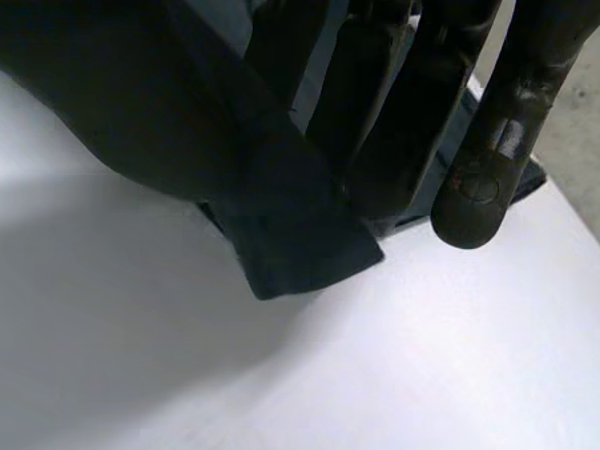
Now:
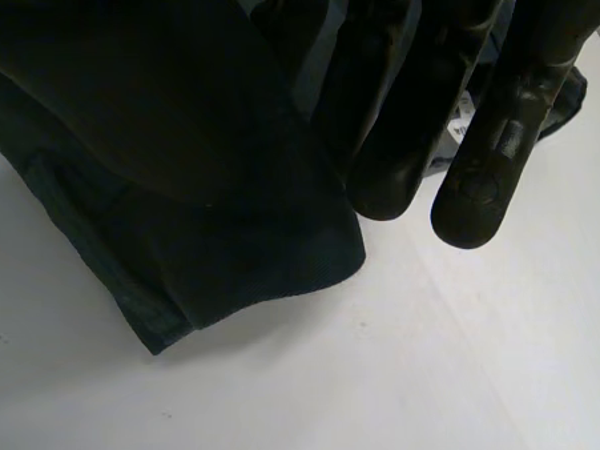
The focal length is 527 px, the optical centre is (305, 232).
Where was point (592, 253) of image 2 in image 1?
[533, 394]
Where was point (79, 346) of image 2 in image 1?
out of view
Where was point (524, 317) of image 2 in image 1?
out of view
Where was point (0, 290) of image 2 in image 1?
out of view
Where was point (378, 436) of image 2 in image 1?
out of view
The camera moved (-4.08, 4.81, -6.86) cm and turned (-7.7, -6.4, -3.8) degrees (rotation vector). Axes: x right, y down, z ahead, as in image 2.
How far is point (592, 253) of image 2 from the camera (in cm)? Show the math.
Same point in image 1: (533, 394)
Lens distortion: small
Without the rotation = (533, 394) rotated by (7.7, 6.4, 3.8) degrees = (588, 343)
Parallax in y = 343 − 253 = 90 px
Pixels from centre = 343 − 232 = 111 px
Depth = (focal length × move down − pixels from centre × move ahead) ÷ parallax = (527 × 4.81 − 111 × (-6.86)) ÷ 90 = (2534.87 − (-761.46)) ÷ 90 = 3296.33 ÷ 90 = 36.6 cm
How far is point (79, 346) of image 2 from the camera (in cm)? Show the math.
Same point in image 1: out of view, so can't triangulate
Estimated depth ≈ 14.2 cm
